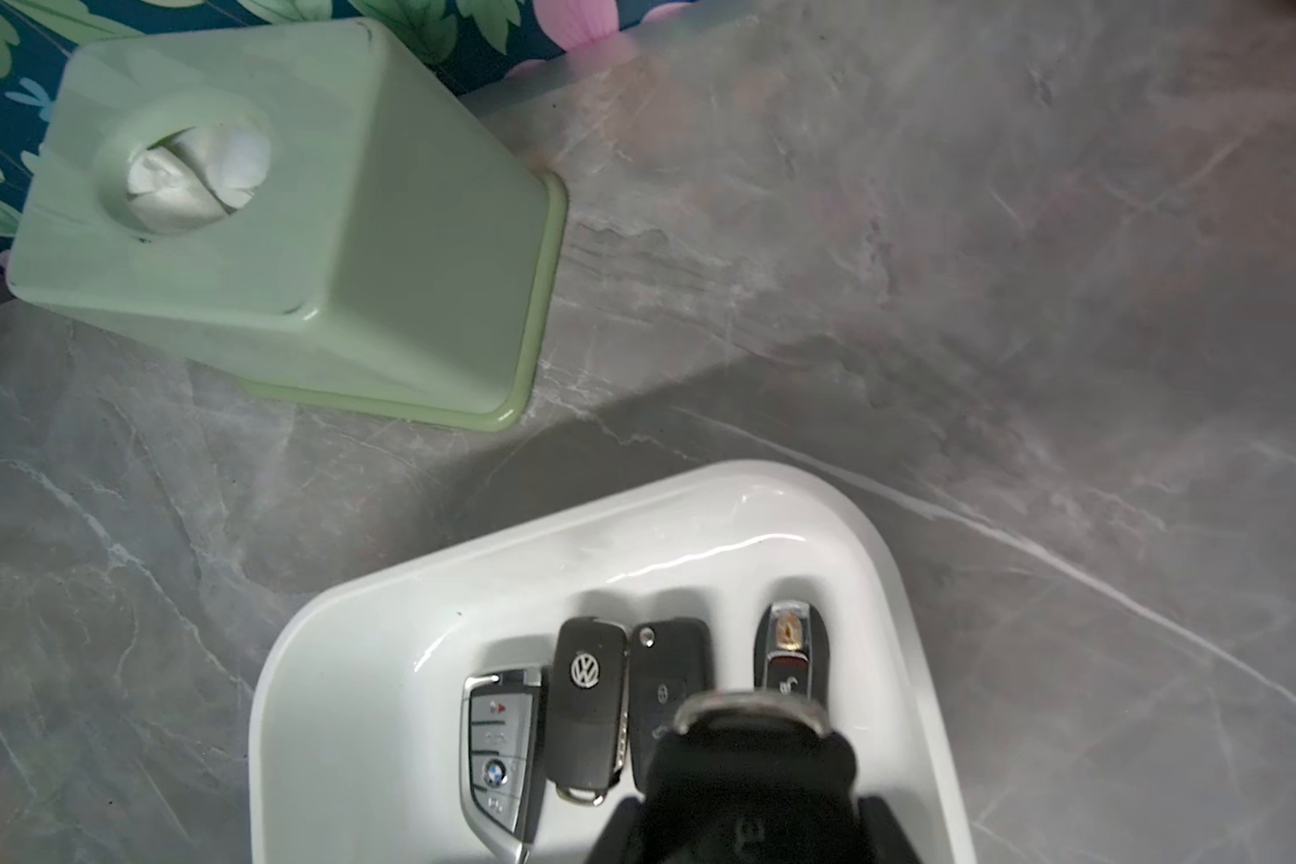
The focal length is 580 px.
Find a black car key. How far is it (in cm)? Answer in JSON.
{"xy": [586, 698], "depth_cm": 23.2}
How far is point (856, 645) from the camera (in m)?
0.225
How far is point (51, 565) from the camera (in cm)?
35.2
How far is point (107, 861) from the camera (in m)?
0.313
